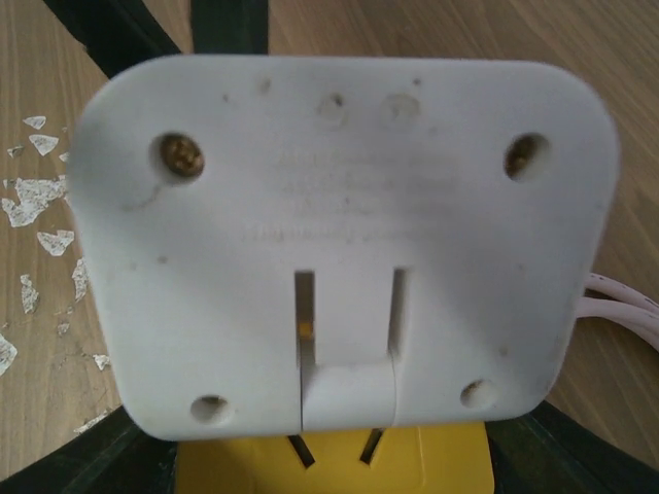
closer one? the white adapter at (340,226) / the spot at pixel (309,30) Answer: white adapter at (340,226)
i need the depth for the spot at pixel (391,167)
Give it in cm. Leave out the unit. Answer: 5.1
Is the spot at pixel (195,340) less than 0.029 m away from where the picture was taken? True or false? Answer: false
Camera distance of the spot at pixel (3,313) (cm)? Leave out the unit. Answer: 17.6
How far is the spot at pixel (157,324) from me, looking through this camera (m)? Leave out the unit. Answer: 0.057
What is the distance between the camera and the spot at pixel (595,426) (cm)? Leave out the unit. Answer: 15.4
